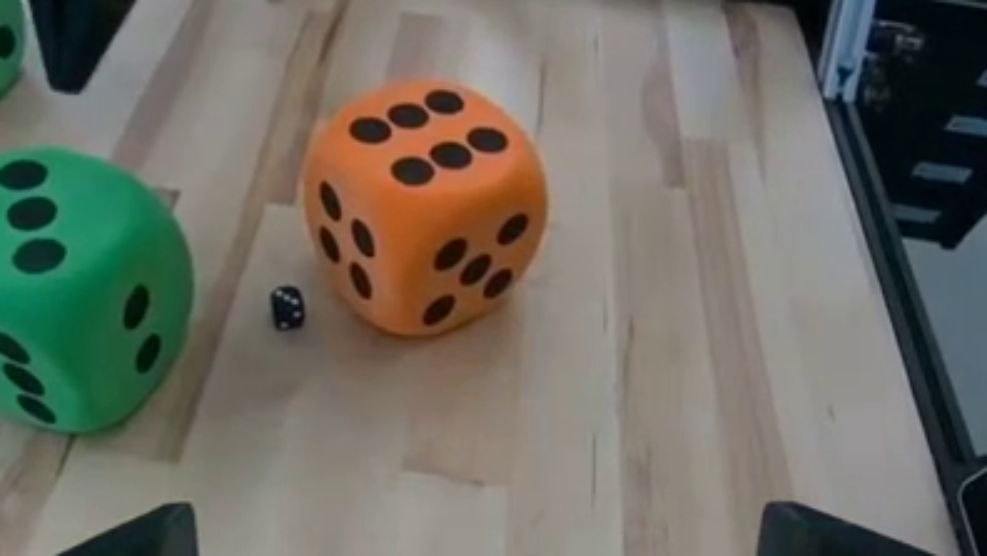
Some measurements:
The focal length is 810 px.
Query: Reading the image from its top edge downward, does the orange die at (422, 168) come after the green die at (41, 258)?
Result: no
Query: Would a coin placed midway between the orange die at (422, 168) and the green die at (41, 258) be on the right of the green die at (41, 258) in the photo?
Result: yes
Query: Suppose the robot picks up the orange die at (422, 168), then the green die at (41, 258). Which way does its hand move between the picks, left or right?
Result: left
